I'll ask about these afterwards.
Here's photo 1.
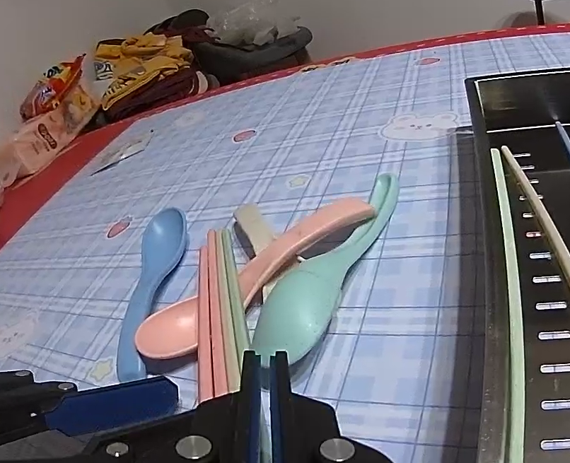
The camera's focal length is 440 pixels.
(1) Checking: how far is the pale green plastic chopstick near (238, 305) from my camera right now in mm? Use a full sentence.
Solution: The camera sees the pale green plastic chopstick near (238, 305) at a depth of 209 millimeters.
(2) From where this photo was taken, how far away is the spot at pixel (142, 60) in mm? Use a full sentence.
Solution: The z-distance from the camera to the spot at pixel (142, 60) is 1034 millimeters.
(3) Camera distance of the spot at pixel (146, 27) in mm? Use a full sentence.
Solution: The camera is separated from the spot at pixel (146, 27) by 1207 millimeters.
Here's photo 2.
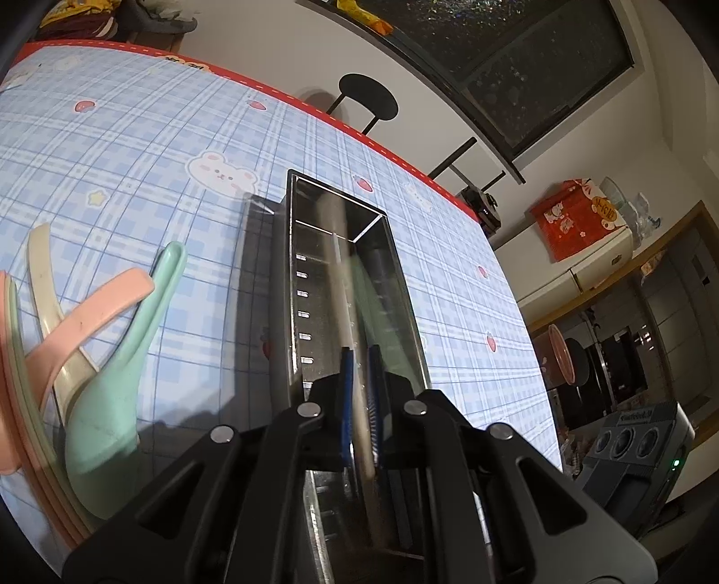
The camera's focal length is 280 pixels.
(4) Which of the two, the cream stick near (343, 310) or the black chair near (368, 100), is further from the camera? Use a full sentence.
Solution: Of the two, the cream stick near (343, 310) and the black chair near (368, 100), the farther is the black chair.
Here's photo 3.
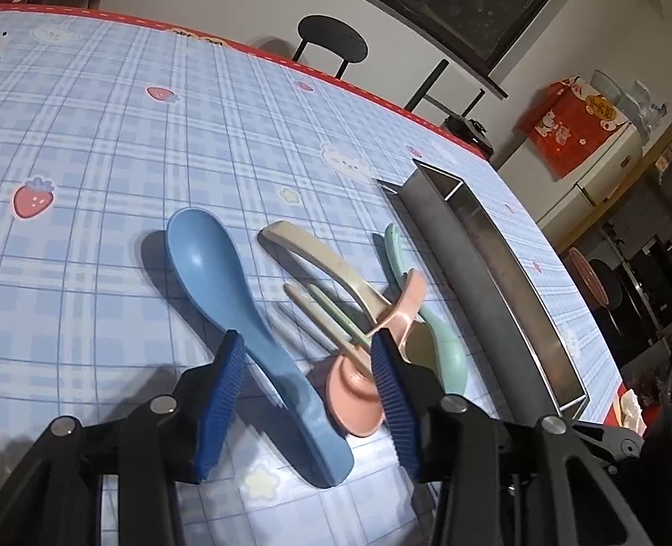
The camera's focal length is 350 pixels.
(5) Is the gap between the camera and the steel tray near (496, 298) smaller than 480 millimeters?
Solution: yes
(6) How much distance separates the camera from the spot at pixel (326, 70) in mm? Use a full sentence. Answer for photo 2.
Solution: The photo places the spot at pixel (326, 70) at a depth of 843 millimeters.
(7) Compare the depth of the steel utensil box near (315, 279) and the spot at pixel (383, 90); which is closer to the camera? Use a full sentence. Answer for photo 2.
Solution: Between the steel utensil box near (315, 279) and the spot at pixel (383, 90), the one closer to the camera is the steel utensil box near (315, 279).
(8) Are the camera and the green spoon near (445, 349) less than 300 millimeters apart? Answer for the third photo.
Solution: yes
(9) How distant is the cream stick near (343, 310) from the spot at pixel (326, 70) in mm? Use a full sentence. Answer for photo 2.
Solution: Measured in 3D, the distance from the spot at pixel (326, 70) to the cream stick near (343, 310) is 1095 millimeters.
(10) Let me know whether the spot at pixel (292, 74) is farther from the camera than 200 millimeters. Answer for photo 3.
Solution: yes
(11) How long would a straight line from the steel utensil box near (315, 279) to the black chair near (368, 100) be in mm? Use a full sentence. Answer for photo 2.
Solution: The real-world distance between the steel utensil box near (315, 279) and the black chair near (368, 100) is approximately 921 millimeters.
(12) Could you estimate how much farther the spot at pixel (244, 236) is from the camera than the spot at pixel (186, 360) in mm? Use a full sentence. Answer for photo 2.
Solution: With the spot at pixel (186, 360) set to zero depth, the spot at pixel (244, 236) sits at 63 millimeters.
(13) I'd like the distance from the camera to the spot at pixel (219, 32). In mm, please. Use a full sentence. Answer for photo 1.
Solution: The estimated depth of the spot at pixel (219, 32) from the camera is 1075 millimeters.
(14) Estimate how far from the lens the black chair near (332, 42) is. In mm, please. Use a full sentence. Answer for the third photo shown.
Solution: The camera sees the black chair near (332, 42) at a depth of 940 millimeters.
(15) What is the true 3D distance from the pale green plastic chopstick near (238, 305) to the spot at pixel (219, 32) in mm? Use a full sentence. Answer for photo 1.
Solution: The distance separating the pale green plastic chopstick near (238, 305) and the spot at pixel (219, 32) is roughly 1049 millimeters.
